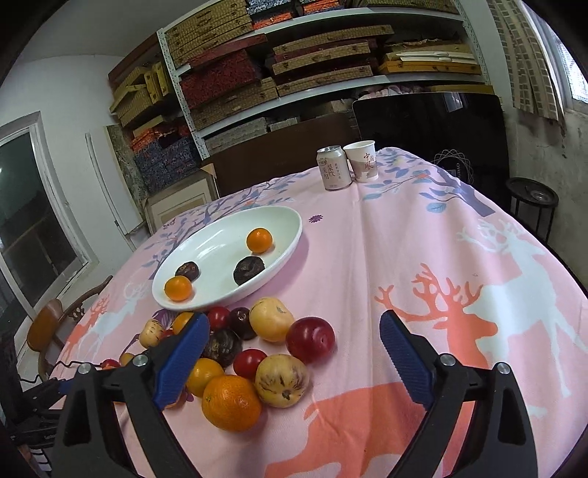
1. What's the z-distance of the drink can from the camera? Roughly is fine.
around 18 in
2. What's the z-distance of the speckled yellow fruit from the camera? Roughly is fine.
around 5 in
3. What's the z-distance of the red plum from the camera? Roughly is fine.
around 6 in
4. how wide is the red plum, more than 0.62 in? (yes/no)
yes
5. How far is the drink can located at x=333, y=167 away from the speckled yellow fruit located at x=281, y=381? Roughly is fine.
around 17 in
